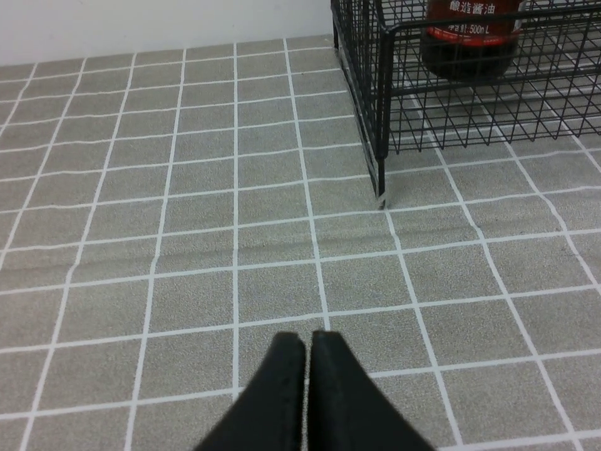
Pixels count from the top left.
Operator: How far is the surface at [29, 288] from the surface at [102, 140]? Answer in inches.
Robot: 6.3 inches
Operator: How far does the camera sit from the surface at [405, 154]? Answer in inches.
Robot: 15.7 inches
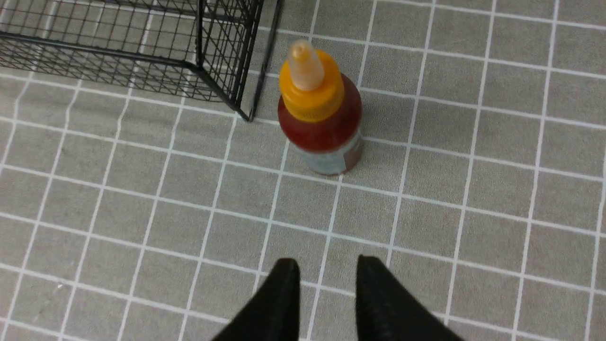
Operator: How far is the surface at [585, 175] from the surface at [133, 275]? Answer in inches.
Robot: 14.4 inches
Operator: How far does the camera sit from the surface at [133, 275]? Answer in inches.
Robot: 13.9 inches
